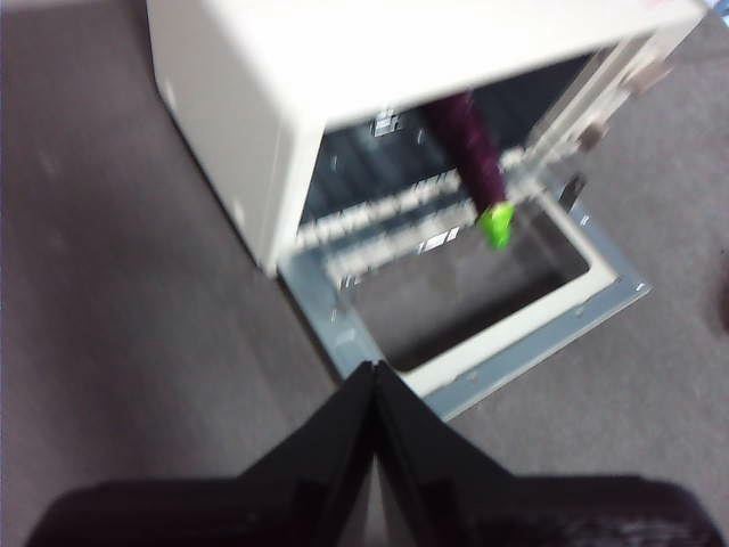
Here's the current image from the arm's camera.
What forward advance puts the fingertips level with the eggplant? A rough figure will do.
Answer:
Roughly 295 mm.
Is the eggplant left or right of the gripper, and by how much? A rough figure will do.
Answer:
It comes to 78 mm to the right.
